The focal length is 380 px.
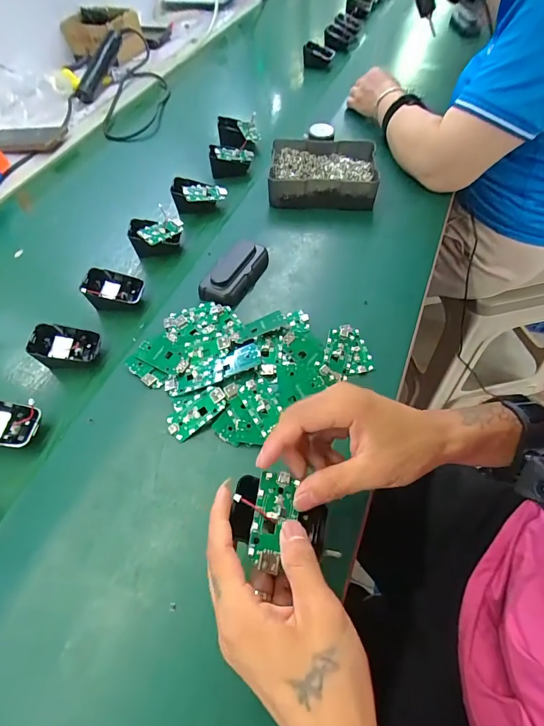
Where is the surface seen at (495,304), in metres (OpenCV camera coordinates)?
(0.471, -0.122, 0.808)

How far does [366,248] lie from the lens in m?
0.535

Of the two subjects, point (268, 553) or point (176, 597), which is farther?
point (176, 597)

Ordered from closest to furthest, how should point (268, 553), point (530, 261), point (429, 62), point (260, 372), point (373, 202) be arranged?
point (268, 553), point (260, 372), point (373, 202), point (530, 261), point (429, 62)

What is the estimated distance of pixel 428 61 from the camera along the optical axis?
902mm

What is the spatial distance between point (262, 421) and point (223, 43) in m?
1.261

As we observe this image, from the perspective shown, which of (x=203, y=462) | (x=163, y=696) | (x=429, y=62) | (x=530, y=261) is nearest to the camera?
(x=163, y=696)

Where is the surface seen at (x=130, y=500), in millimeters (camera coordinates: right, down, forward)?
(-129, 125, 349)

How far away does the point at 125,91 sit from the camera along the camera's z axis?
3.181 feet

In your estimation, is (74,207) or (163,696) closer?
(163,696)

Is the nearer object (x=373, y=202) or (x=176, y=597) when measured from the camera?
(x=176, y=597)

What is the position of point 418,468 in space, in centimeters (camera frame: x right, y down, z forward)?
(10.1, 7.3, 26.5)

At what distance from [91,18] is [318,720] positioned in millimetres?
1374

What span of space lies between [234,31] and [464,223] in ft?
3.150

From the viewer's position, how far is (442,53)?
94.4 cm

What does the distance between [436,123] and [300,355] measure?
0.449m

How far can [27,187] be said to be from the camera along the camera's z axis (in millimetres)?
744

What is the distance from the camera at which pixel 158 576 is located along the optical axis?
316mm

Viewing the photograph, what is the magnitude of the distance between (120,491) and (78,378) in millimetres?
151

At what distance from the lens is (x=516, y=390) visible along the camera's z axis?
104.6 cm

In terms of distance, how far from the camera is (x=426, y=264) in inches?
19.95

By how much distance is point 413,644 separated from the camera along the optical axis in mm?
446

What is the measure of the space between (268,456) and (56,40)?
1727mm
